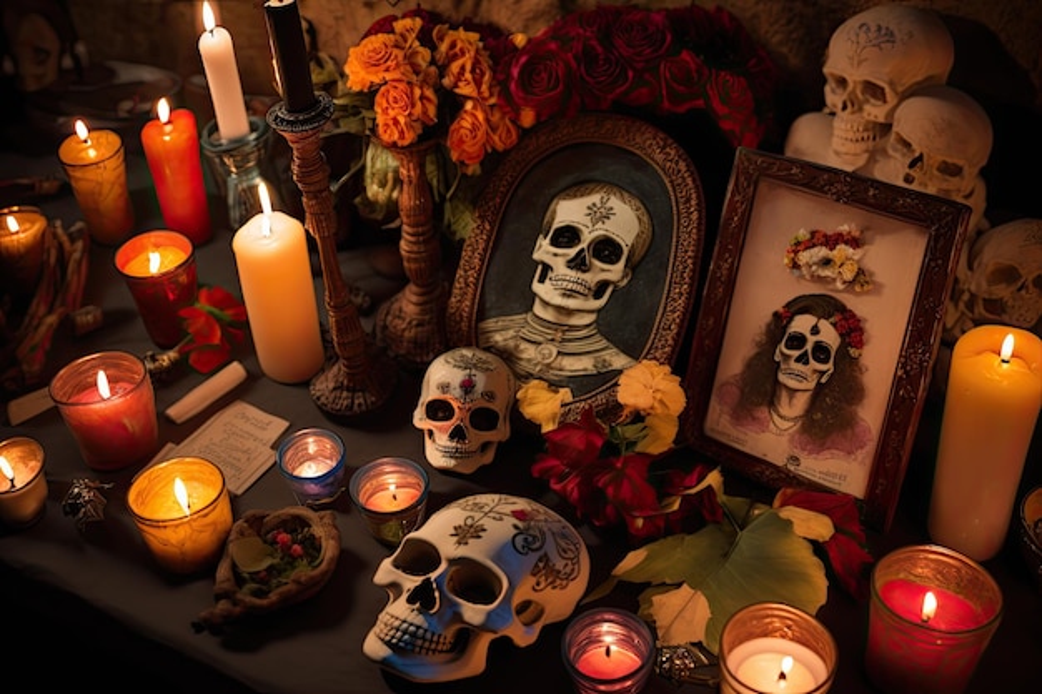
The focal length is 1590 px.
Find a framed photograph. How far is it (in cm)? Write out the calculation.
Location: (819, 327)
Edge pixels: (799, 483), (843, 173)
Size in pixels = sqrt((843 - 799)^2 + (483 - 173)^2) = 313 px
Actual size ≈ 21.1 cm
Distance from the camera = focal length * actual size / size in pixels = 1590 * 21.1 / 313 = 107.2 cm
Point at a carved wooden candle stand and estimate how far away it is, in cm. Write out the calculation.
Location: (348, 333)
Edge pixels: (298, 114), (362, 413)
Size in pixels = sqrt((362 - 298)^2 + (413 - 114)^2) = 306 px
Actual size ≈ 22.3 cm
Distance from the camera = focal length * actual size / size in pixels = 1590 * 22.3 / 306 = 115.9 cm
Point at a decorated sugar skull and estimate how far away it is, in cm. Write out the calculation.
Location: (475, 586)
Edge pixels: (365, 653), (571, 526)
Size in pixels = sqrt((571 - 365)^2 + (653 - 526)^2) = 242 px
Actual size ≈ 15.2 cm
Distance from the camera = focal length * actual size / size in pixels = 1590 * 15.2 / 242 = 99.9 cm
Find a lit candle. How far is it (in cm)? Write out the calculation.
Location: (278, 293)
Edge pixels: (260, 185), (295, 381)
Size in pixels = sqrt((295 - 260)^2 + (381 - 185)^2) = 199 px
Actual size ≈ 14.9 cm
Distance from the camera = focal length * actual size / size in pixels = 1590 * 14.9 / 199 = 119.1 cm
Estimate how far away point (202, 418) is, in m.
1.205
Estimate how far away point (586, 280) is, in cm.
115.0
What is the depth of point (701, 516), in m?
1.089
